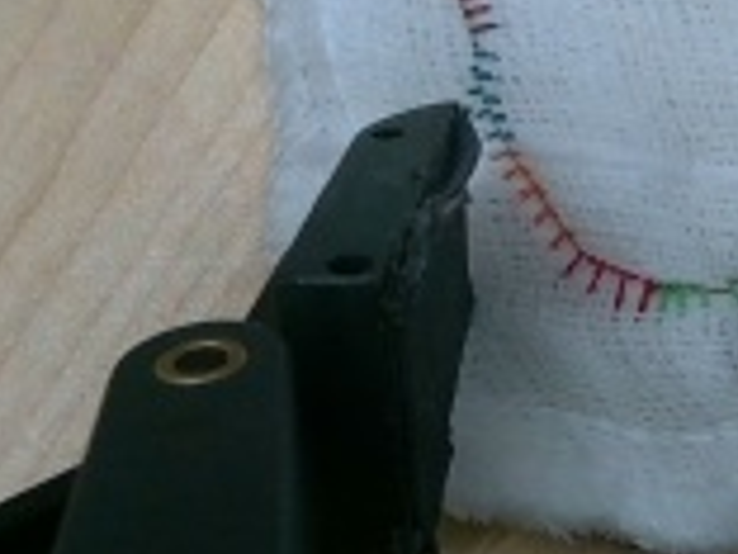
In terms of distance to the camera, which is greater: the white stitched cloth at (x=674, y=7) or the point at (x=328, y=527)? Answer in a sentence. -> The white stitched cloth at (x=674, y=7) is farther.
Of the point at (x=489, y=390) and the point at (x=243, y=54), which lies nearer to the camera? Answer in a sentence. -> That would be the point at (x=489, y=390).
Report the depth value at the point at (x=475, y=63). Use centimeters. Tell me briefly. -> 10.6 cm.
Give me the depth of the point at (x=305, y=116). Use centimeters. Answer in a sentence. -> That's 11.2 cm.
Depth to the point at (x=267, y=262), please. Use centimeters. Tell me briefly. -> Roughly 11.6 cm.
